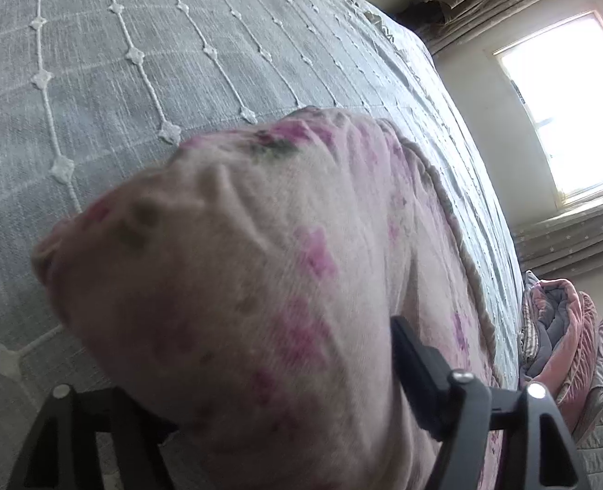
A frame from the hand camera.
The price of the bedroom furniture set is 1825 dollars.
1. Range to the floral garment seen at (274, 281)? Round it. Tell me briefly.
Estimated at 0.07 m.
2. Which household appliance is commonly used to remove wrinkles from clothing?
A clothes iron.
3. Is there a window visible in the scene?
Yes, there is.
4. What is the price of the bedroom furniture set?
The bedroom furniture set is priced at 1825 dollars.
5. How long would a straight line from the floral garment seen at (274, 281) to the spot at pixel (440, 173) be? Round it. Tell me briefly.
Roughly 0.54 m.
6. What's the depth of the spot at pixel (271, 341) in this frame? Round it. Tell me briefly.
Somewhere near 0.06 m.
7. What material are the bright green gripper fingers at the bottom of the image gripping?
The gripper fingers are black, not green; they are by fabric.
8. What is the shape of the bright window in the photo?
The window appears rectangular.
